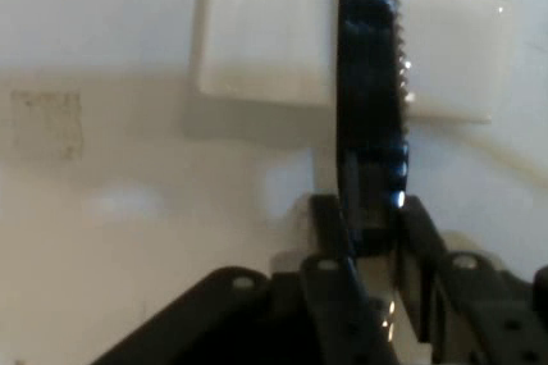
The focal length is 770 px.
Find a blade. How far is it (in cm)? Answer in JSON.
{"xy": [371, 80], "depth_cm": 17.6}
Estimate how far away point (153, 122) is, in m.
0.210
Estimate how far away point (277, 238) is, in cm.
21.2
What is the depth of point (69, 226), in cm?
21.5
